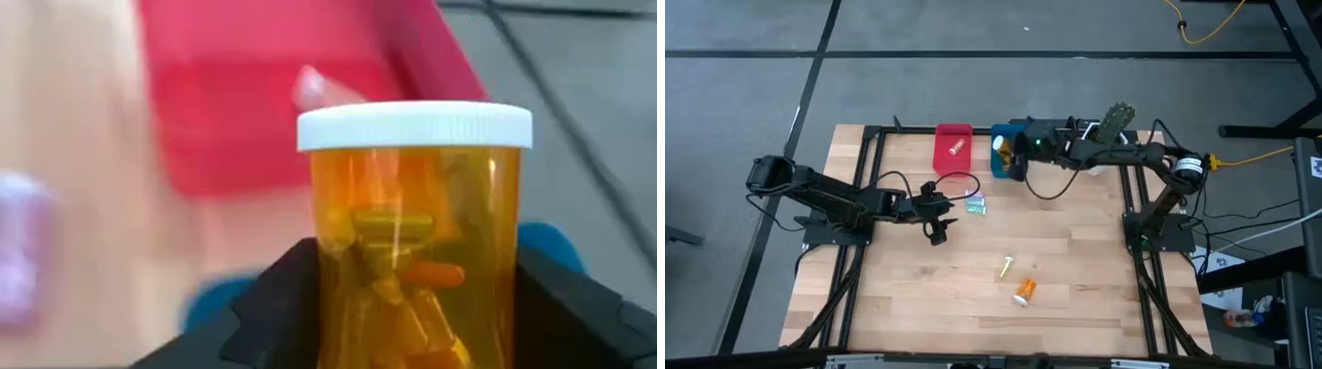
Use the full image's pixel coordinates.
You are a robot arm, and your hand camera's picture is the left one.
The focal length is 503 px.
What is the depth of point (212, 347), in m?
0.061
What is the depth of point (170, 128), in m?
0.220
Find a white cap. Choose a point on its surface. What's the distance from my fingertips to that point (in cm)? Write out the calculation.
Where the fingertips would meet: at (417, 265), depth ≈ 10.9 cm
White cap: at (414, 127), depth ≈ 8.0 cm
Ahead = object depth − fingertip depth = 8.0 − 10.9 = -2.9 cm
Right of the fingertips ≈ -0.3 cm
Down from the fingertips ≈ -2.7 cm
Distance = √(ahead² + right² + down²) = √((-2.9)² + (-0.3)² + (-2.7)²) = 4.0 cm
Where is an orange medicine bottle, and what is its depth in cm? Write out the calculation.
Pixel: (414, 306)
Edge pixels: (322, 279), (512, 279)
Apparent span = 512 − 322 = 190 px
Actual span ≈ 3.3 cm
Distance = focal length × actual span / apparent span = 503 × 3.3 / 190 = 8.7 cm
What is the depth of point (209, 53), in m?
0.331
